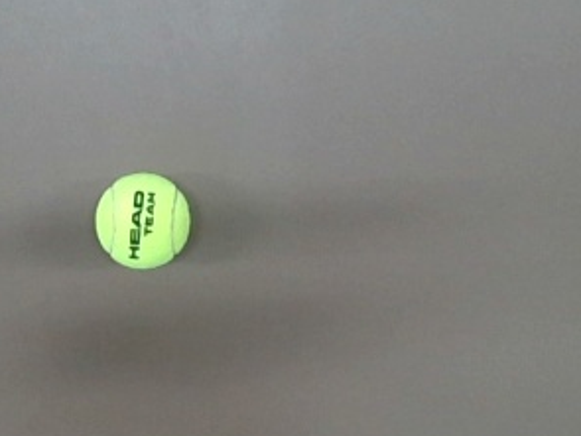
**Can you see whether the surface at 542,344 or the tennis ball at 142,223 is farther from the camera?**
surface at 542,344

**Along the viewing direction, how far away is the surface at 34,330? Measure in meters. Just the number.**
0.56

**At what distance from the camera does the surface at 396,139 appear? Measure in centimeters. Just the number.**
57

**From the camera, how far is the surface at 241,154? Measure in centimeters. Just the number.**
56

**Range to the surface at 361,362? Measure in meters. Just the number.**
0.61

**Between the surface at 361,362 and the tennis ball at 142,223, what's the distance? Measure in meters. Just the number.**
0.21

